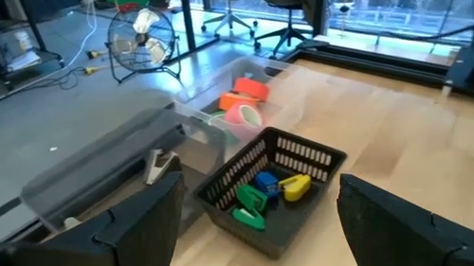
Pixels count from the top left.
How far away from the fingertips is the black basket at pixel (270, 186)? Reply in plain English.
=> It measures 276 mm.
